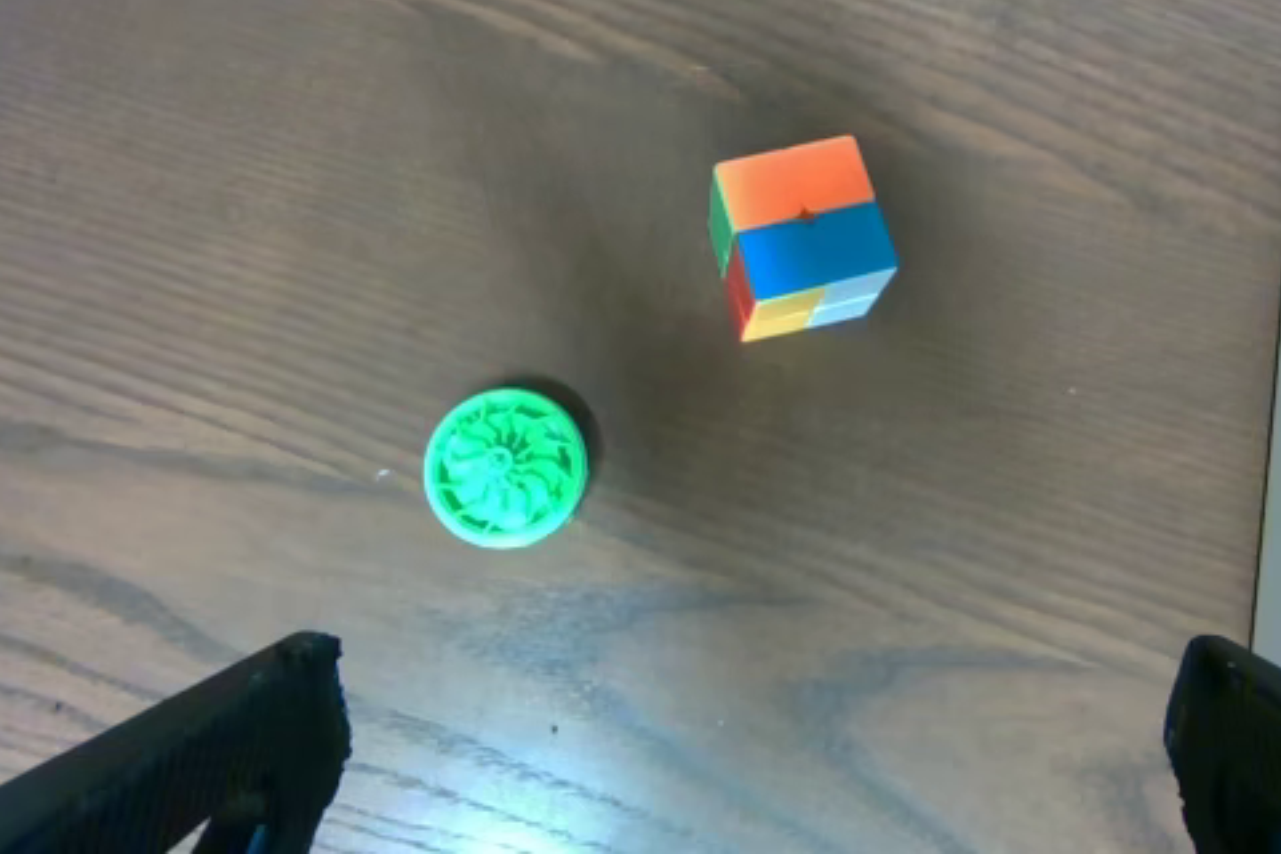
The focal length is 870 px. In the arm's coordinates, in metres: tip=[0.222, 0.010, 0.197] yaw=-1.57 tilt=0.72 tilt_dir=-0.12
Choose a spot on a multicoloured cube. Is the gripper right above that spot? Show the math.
Multicoloured cube: at (807, 262)
Going straight down, the gripper lands at: (676, 627)
Offset right in the image ≈ 0.037 m
Offset up in the image ≈ 0.114 m
Image right, in the arm's axes = (cos(yaw), sin(yaw)) = (cos(-1.57), sin(-1.57)) = (0.001, -1.000)
Image up, in the arm's axes = (-sin(yaw), cos(yaw)) = (1.000, 0.001)
Move = offset right × image right + offset up × image up = 0.037 × (0.001, -1.000) + 0.114 × (1.000, 0.001) = (0.114, -0.037) m
Target = tip + move = (0.222, 0.010) + (0.114, -0.037) = (0.336, -0.027) m
Distance to move = √(0.114² + (-0.037)²) = 0.120 m
Lined up (within 0.02 m)? 0.120 ≥ 0.02, so no
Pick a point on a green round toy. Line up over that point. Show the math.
Green round toy: at (505, 452)
Going straight down, the gripper lands at: (676, 627)
Offset right in the image ≈ -0.057 m
Offset up in the image ≈ 0.055 m
Image right, in the arm's axes = (cos(yaw), sin(yaw)) = (cos(-1.57), sin(-1.57)) = (0.001, -1.000)
Image up, in the arm's axes = (-sin(yaw), cos(yaw)) = (1.000, 0.001)
Move = offset right × image right + offset up × image up = -0.057 × (0.001, -1.000) + 0.055 × (1.000, 0.001) = (0.055, 0.057) m
Target = tip + move = (0.222, 0.010) + (0.055, 0.057) = (0.277, 0.067) m
Distance to move = √(0.055² + 0.057²) = 0.079 m
Lined up already (within 0.02 m)? 0.079 ≥ 0.02, so no
